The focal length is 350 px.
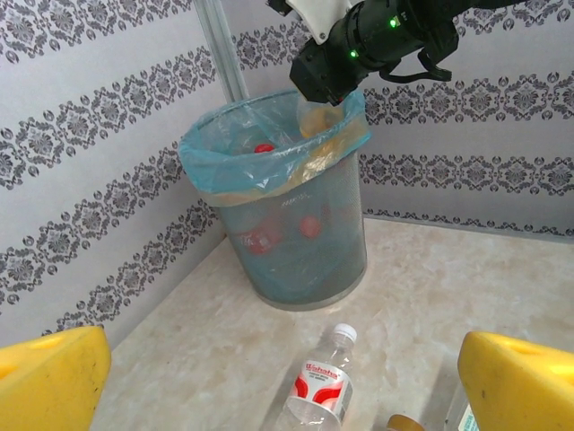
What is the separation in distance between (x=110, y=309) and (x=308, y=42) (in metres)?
0.526

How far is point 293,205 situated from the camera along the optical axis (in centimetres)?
42.1

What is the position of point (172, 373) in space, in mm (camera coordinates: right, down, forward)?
(-163, 234, 528)

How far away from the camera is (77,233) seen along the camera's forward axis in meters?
0.547

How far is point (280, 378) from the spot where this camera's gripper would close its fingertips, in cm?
42.6

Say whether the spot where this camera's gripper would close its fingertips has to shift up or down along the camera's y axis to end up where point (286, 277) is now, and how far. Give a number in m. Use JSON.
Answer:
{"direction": "down", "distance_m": 0.053}

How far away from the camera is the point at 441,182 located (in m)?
0.671

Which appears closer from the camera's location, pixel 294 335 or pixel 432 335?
pixel 432 335

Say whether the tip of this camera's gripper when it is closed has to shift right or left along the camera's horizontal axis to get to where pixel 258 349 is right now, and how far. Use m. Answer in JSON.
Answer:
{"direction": "left", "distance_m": 0.034}

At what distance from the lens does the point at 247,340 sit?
0.545 meters

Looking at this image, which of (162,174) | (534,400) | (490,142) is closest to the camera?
(534,400)

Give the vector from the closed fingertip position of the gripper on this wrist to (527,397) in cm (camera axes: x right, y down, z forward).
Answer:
(4.8, 0.1, -2.4)

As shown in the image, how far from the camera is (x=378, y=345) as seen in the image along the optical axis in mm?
481

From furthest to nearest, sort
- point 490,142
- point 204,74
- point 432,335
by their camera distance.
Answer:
point 204,74
point 490,142
point 432,335

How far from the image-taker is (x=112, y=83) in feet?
1.857

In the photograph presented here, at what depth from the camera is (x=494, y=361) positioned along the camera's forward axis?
0.080 metres

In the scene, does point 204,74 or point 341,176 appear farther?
point 204,74

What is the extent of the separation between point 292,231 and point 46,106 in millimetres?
390

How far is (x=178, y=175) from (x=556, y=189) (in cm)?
66.7

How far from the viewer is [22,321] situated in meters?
0.494

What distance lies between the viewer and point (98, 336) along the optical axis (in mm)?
90

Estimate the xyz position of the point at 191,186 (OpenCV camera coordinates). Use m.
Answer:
(-0.184, -0.066, 0.727)

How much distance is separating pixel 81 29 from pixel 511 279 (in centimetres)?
73.4

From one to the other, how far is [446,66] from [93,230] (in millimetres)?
619

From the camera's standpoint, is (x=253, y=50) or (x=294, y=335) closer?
(x=294, y=335)

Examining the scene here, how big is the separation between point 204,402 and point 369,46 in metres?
0.469

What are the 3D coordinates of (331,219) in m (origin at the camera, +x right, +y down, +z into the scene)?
(0.066, 0.001, 0.461)
